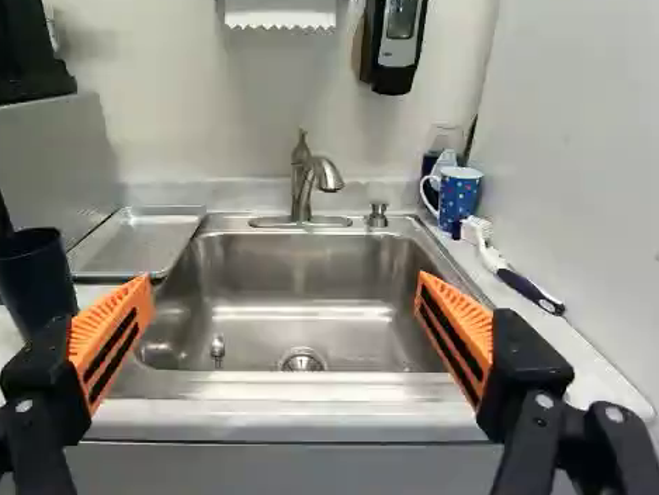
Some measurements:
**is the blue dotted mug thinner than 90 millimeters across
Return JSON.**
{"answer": false}

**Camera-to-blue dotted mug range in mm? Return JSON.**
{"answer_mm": 745}

